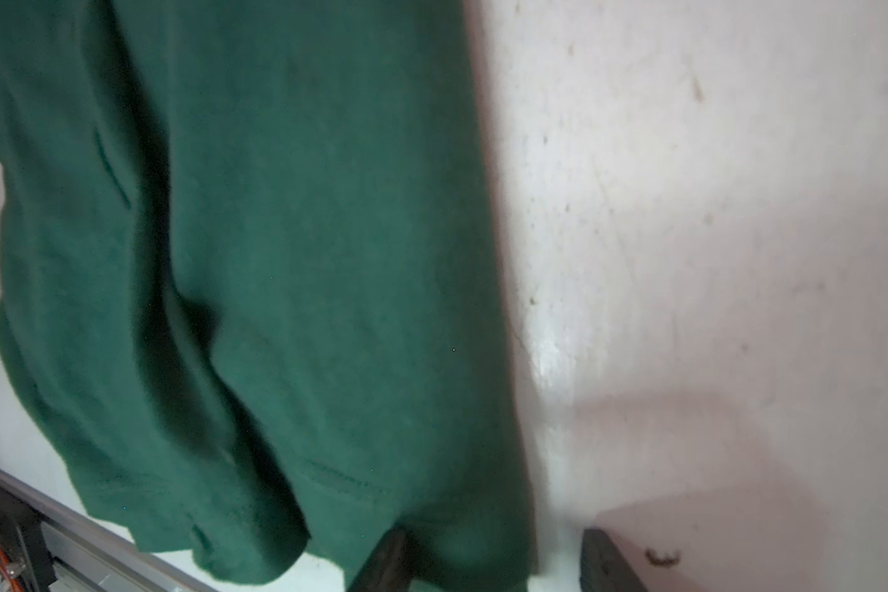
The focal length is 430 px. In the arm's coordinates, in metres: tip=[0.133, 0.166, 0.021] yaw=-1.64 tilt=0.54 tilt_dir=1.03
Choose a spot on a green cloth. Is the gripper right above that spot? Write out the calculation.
Green cloth: pixel (215, 97)
Where the gripper would land: (486, 550)
Offset right in the image ≈ -0.064 m
Offset up in the image ≈ 0.092 m
Image right, in the arm's axes = (cos(yaw), sin(yaw)) = (cos(-1.64), sin(-1.64)) = (-0.069, -0.998)
Image up, in the arm's axes = (-sin(yaw), cos(yaw)) = (0.998, -0.069)
Move = offset right × image right + offset up × image up = -0.064 × (-0.069, -0.998) + 0.092 × (0.998, -0.069) = (0.096, 0.058) m
New position = tip + move = (0.133, 0.166) + (0.096, 0.058) = (0.229, 0.224) m
Length of the move = √(0.096² + 0.058²) = 0.112 m
Lined up (within 0.02 m)? 0.112 ≥ 0.02, so no
